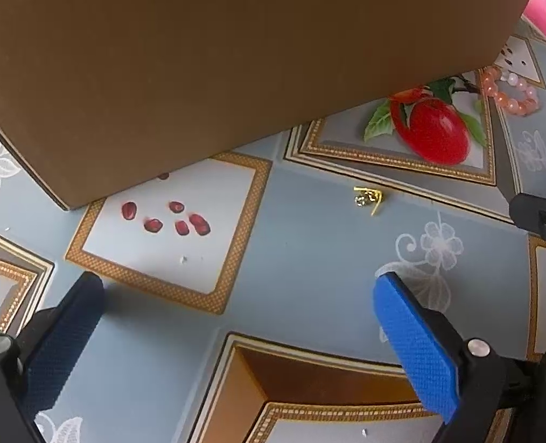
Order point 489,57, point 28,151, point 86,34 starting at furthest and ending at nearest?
point 489,57, point 28,151, point 86,34

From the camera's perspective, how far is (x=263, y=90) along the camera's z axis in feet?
0.354

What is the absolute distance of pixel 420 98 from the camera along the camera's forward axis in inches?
6.39

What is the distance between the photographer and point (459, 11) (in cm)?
11.3

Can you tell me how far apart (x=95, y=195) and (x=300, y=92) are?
0.294 feet

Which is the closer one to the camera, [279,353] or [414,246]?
[279,353]

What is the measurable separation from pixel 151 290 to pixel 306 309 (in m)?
0.055

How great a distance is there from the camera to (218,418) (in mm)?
95

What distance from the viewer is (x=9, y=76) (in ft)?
0.181

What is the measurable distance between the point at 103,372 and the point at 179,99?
0.315ft

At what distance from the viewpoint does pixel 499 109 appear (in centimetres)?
17.0

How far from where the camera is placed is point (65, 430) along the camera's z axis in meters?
0.084

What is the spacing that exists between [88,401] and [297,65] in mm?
138

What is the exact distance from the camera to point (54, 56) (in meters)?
0.058

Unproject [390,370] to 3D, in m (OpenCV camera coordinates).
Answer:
(0.043, 0.054, 0.106)

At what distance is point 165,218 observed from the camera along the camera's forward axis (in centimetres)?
12.1

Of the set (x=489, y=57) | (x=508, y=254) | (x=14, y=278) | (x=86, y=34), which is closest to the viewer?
(x=86, y=34)

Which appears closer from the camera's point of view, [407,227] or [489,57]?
[407,227]

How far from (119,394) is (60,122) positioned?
0.090 m

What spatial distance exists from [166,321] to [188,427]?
0.038 metres

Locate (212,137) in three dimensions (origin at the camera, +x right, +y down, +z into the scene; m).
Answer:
(-0.022, -0.031, 0.119)

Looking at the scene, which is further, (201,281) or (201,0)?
(201,281)

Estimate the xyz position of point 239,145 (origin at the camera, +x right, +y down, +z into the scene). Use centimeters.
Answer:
(-1.4, -3.2, 13.5)
